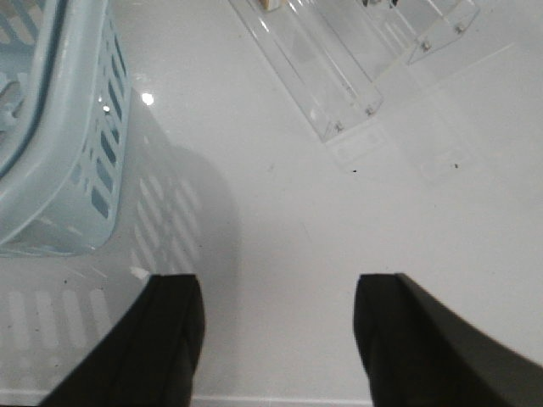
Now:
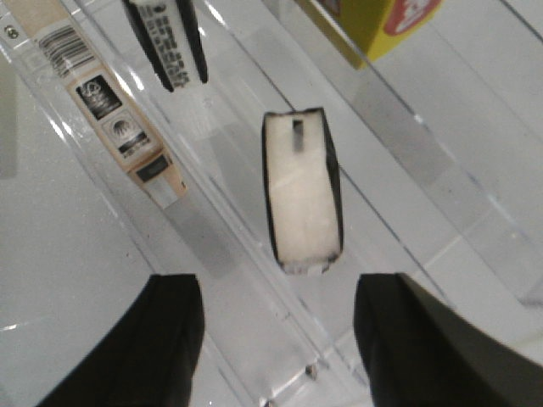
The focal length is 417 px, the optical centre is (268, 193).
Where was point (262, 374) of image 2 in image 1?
[327, 124]
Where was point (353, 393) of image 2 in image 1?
[392, 145]
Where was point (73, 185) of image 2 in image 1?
out of view
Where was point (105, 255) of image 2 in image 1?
[222, 38]
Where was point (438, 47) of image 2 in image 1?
out of view
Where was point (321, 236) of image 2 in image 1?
out of view
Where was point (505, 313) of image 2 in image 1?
[511, 113]
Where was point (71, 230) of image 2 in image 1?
[199, 19]
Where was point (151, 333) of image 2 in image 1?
on the gripper
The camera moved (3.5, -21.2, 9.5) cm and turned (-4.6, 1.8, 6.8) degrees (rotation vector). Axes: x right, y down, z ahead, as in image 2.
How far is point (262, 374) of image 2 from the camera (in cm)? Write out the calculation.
Match in image 1: (327, 124)
Lens distortion: small
Corrected for the turn = (327, 124) rotated by (4.6, -1.8, -6.8) degrees = (304, 84)
Shift in y = 84 - 374 = -290 px
Pixels from centre = 84 - 193 = -109 px
Depth = (focal length · move down - pixels from centre · move ahead) / shift = (417 · (-21.2) - (-109) · 9.5) / (-290) = (-8840.4 - (-1035.5)) / (-290) = -7804.9 / (-290) = 26.9 cm
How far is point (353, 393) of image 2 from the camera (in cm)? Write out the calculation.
Match in image 1: (392, 145)
Lens distortion: small
Corrected for the turn = (392, 145) rotated by (4.6, -1.8, -6.8) degrees = (371, 98)
Shift in y = 98 - 393 = -295 px
Pixels from centre = 98 - 193 = -95 px
Depth = (focal length · move down - pixels from centre · move ahead) / shift = (417 · (-21.2) - (-95) · 9.5) / (-295) = (-8840.4 - (-902.5)) / (-295) = -7937.9 / (-295) = 26.9 cm
